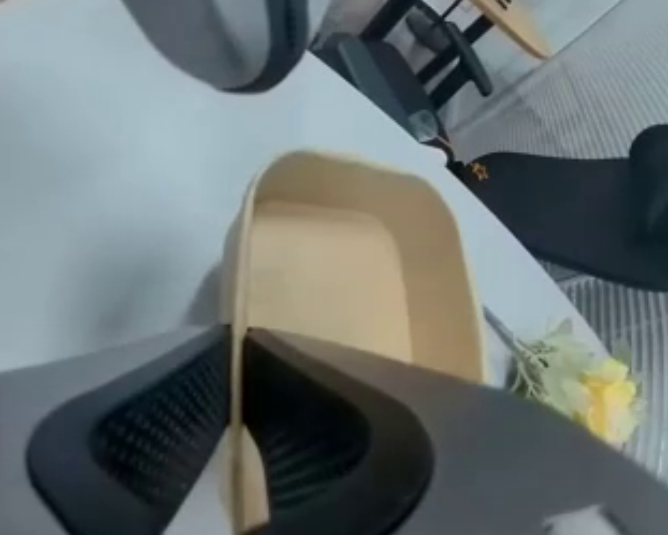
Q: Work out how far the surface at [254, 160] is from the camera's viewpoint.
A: 18.9 centimeters.
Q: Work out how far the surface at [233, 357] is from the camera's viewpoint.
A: 11.7 centimeters.
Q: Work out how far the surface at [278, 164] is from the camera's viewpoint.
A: 14.3 centimeters.
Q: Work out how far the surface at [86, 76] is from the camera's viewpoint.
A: 12.8 centimeters.
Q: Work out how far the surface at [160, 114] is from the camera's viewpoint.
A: 15.5 centimeters.
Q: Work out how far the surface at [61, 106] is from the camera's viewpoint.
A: 11.9 centimeters.
